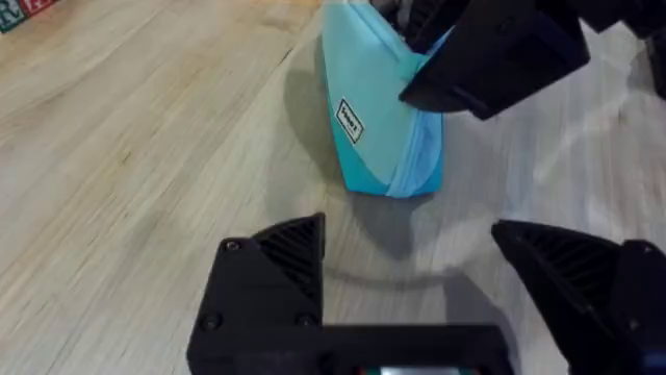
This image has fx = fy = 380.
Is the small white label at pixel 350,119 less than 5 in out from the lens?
Nope

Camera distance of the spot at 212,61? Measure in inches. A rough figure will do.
14

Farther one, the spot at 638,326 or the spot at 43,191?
spot at 43,191

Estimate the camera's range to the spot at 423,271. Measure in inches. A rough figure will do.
11

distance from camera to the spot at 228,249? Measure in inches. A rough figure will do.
7

